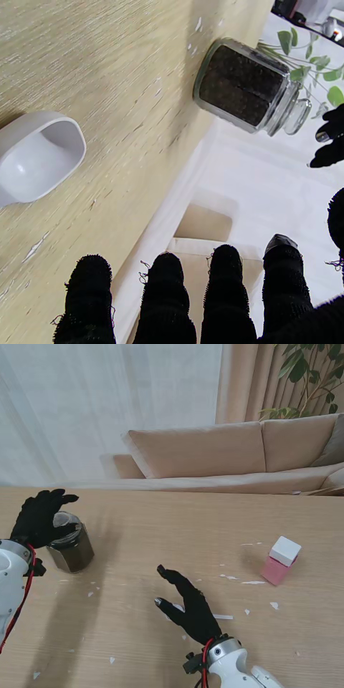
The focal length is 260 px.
Quick one: depth of the white scoop at pixel <21, 164>?
140 millimeters
Checking: how far is point <62, 157> from my camera right now?
161 millimeters
how far away is point <3, 33> from the camera in this shot
115 millimeters
